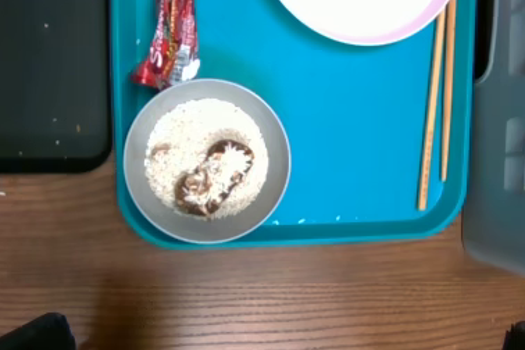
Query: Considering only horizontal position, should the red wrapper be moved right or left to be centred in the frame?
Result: Right
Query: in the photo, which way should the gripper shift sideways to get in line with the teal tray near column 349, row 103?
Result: Right
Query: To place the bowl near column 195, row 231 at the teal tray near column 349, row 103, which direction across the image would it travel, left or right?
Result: Right
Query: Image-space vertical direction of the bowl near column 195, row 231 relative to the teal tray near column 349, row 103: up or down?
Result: Down
